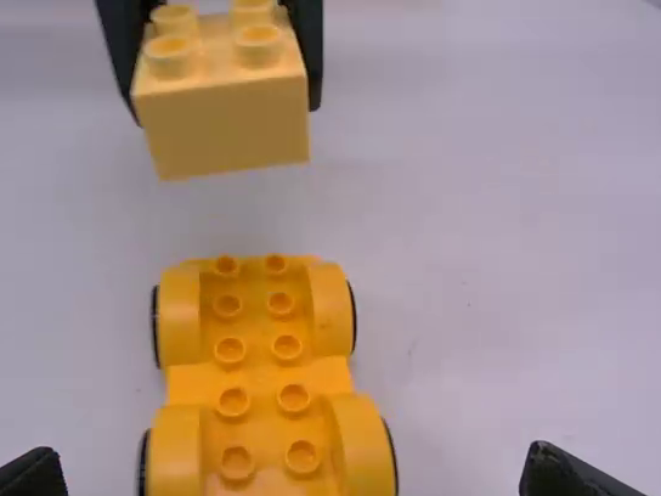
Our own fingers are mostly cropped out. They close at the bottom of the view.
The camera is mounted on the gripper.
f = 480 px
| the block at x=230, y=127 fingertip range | 0.069 m. |
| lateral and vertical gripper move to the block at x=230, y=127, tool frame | 0.012 m to the left, 0.062 m up. |
